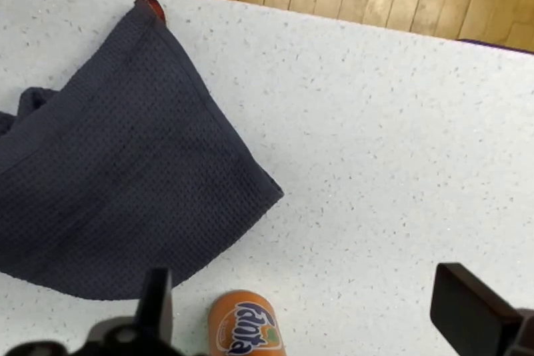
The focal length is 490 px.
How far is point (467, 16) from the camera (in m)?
1.192
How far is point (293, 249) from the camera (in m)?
0.388
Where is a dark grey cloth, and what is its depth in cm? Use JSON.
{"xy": [95, 188], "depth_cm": 32.1}
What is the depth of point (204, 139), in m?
0.330
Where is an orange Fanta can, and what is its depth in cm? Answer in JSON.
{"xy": [243, 333], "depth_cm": 35.0}
